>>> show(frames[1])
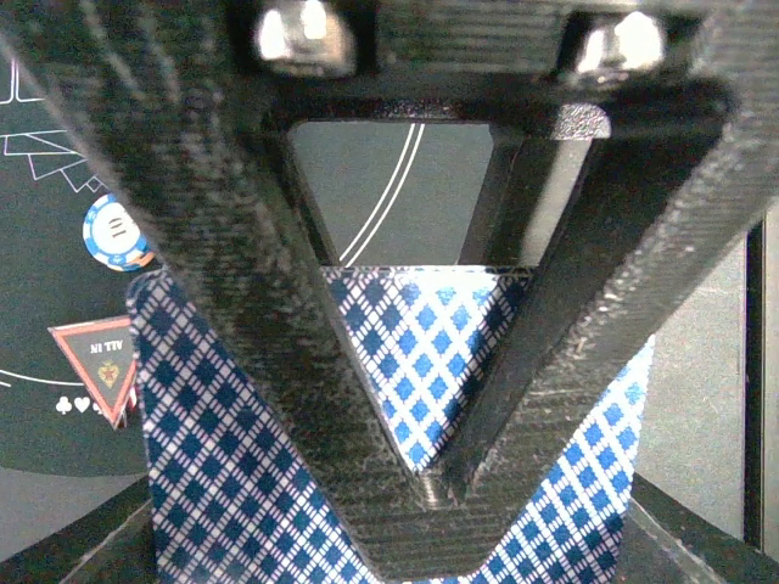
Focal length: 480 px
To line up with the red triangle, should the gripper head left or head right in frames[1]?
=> Left
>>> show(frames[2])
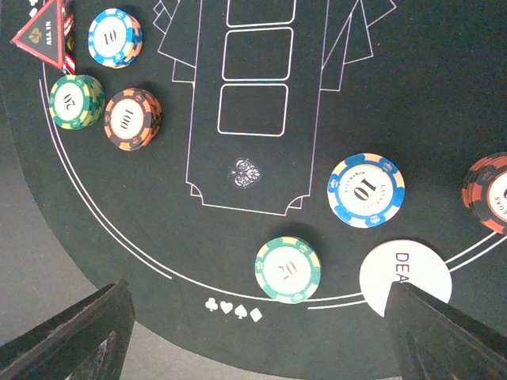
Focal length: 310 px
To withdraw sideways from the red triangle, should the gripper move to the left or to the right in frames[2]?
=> Right
